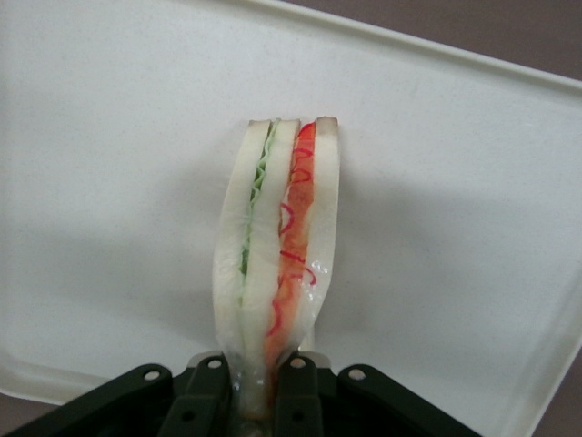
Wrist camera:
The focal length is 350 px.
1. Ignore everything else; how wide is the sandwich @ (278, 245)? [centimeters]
4.5
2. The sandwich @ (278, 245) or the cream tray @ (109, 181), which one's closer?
sandwich
